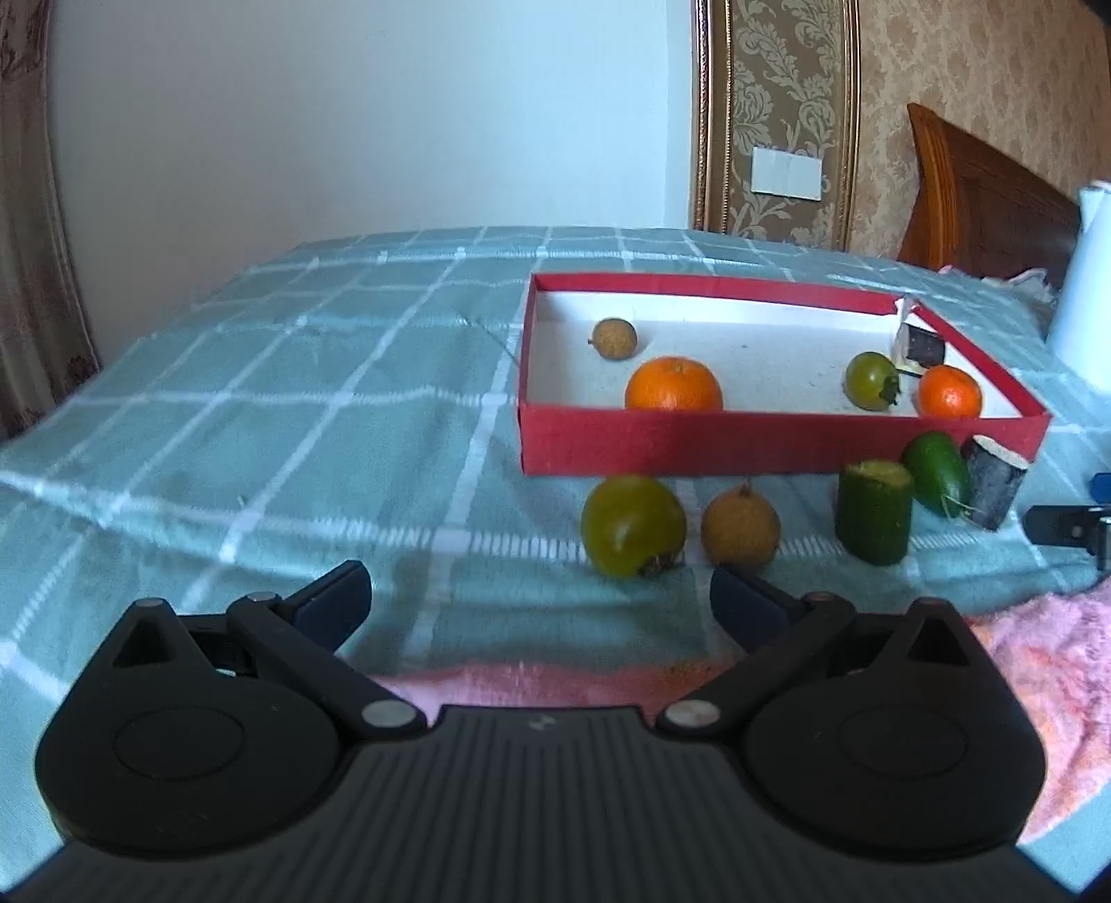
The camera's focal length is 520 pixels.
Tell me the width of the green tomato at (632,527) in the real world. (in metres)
It's about 0.033 m across.
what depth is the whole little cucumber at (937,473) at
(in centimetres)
The depth is 17.9 cm.
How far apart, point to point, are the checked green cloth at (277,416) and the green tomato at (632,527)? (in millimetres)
~210 mm
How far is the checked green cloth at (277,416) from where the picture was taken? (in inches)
That's 10.4 in.
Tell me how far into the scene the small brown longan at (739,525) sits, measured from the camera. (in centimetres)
Looks like 16.0 cm.
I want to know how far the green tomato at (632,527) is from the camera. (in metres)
Approximately 0.153 m.
